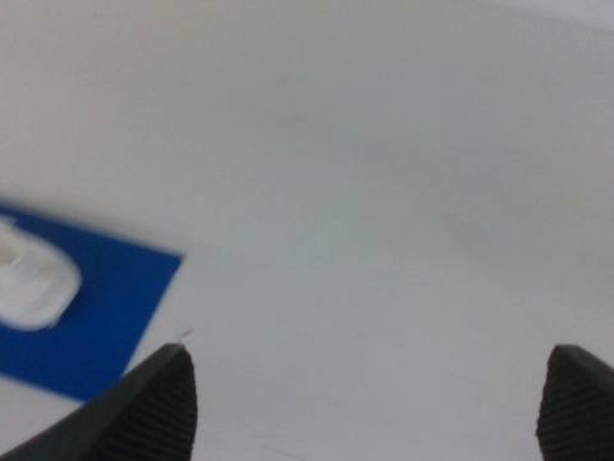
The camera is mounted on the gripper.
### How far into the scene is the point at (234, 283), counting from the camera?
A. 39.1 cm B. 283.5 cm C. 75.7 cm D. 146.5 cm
A

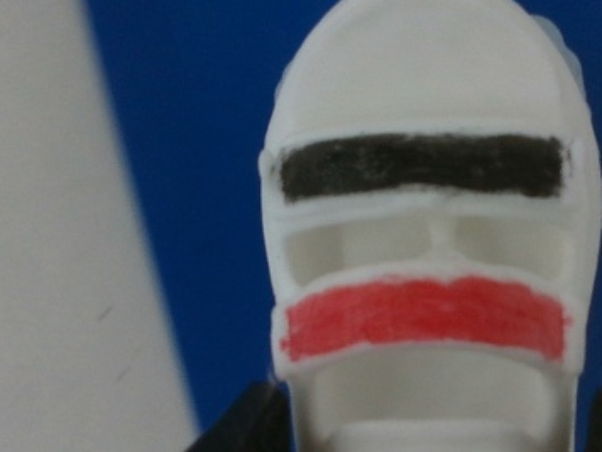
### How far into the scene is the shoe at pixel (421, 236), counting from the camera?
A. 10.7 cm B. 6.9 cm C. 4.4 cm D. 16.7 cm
A

